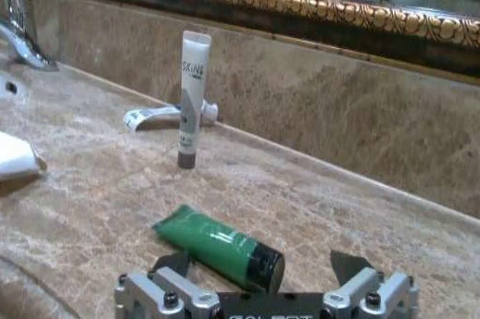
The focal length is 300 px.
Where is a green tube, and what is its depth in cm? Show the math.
Pixel: (214, 247)
Edge pixels: (164, 218), (280, 281)
Size in pixels = √((280 − 164)² + (281 − 218)²) = 132 px
Physical size ≈ 9.8 cm
Distance = focal length × physical size / size in pixels = 300 × 9.8 / 132 = 22.3 cm
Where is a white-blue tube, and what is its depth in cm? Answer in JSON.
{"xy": [167, 115], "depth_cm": 46.2}
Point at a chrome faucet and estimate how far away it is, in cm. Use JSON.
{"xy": [12, 21], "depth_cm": 63.3}
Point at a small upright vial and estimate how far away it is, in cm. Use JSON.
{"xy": [192, 95], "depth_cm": 33.6}
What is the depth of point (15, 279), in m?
0.181
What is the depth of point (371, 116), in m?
0.424
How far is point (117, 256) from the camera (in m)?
0.211
